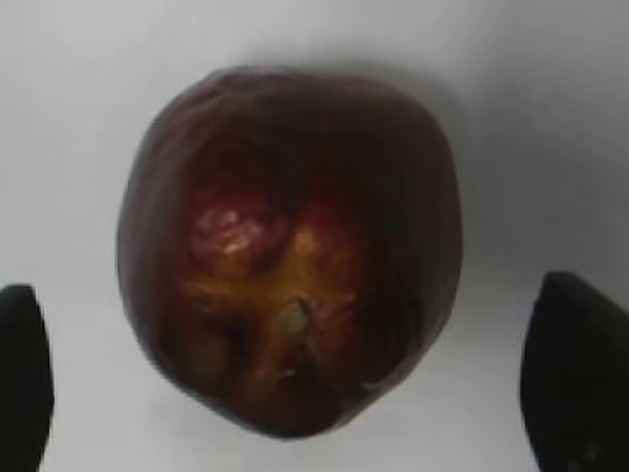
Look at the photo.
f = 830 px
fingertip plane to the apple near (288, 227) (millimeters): 10
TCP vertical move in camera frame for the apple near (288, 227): up
